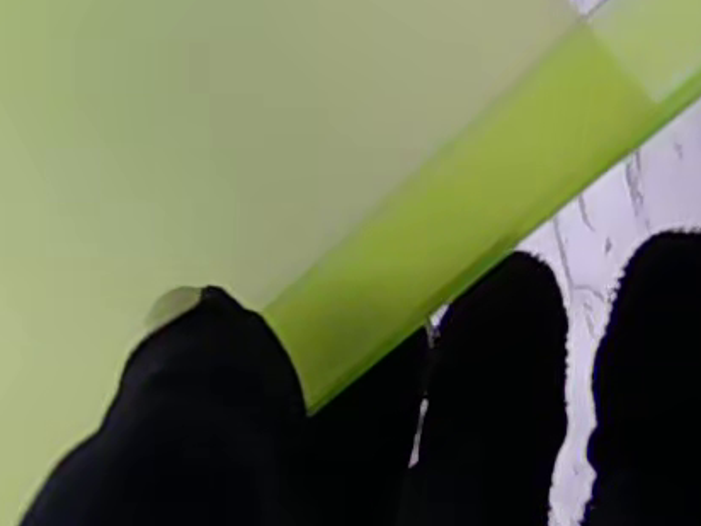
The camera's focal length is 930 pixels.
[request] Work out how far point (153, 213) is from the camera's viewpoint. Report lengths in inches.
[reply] 6.9 in.
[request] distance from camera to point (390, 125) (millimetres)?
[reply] 162 mm.
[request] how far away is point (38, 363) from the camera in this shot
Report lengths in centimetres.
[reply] 17.8 cm.
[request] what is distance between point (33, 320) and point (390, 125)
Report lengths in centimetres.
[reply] 7.7 cm.
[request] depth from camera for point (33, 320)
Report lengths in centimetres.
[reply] 18.0 cm.
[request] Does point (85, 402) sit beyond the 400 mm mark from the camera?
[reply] No.
